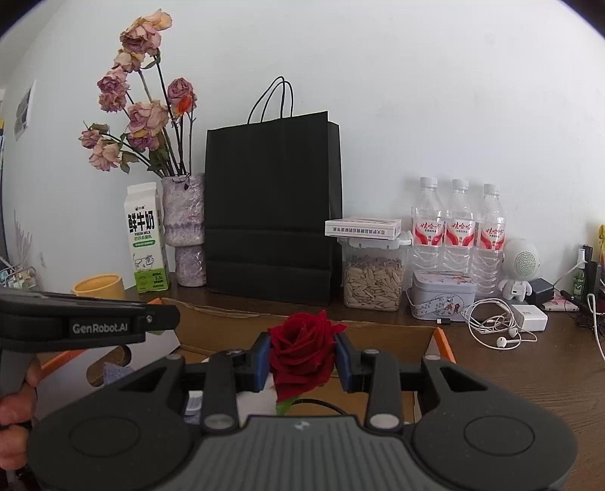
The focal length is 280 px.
(1) Tell me the distance from the viewpoint to point (x=331, y=292).
Solution: 19.1 inches.
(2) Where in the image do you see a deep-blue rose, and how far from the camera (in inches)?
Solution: No deep-blue rose visible.
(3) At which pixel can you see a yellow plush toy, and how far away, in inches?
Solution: No yellow plush toy in this image.
(4) At which pixel can you see the red rose, and how far away, in inches?
Solution: (x=302, y=348), 5.0 inches
